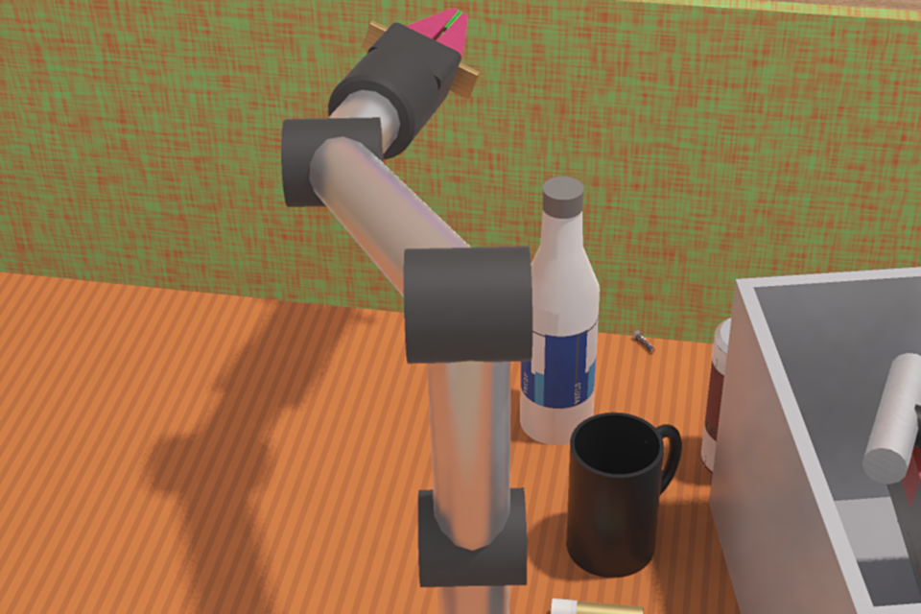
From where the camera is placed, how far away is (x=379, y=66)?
1100mm

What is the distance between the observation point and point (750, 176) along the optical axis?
1.61 meters

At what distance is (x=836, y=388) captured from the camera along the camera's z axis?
3.657ft

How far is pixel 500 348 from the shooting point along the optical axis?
2.564 feet

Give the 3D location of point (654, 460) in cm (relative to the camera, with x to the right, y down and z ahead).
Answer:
(13.7, 10.8, 108.4)

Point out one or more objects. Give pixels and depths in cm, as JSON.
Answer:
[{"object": "bottle", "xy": [560, 321], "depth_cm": 116.6}]

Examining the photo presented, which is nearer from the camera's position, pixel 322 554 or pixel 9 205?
pixel 322 554

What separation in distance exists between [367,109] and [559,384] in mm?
279

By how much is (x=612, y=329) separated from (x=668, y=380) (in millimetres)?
473

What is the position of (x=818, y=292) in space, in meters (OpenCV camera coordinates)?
(0.245, -0.010, 1.057)

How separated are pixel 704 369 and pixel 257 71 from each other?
2.025 feet

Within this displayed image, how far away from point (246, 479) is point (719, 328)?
1.277 feet

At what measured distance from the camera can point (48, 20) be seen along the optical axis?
1.65 metres

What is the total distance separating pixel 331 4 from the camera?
5.174ft

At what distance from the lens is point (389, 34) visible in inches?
45.68

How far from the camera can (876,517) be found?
117.6 cm

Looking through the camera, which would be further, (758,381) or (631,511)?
(631,511)

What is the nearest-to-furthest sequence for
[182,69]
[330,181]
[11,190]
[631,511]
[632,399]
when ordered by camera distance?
[330,181] → [631,511] → [632,399] → [182,69] → [11,190]
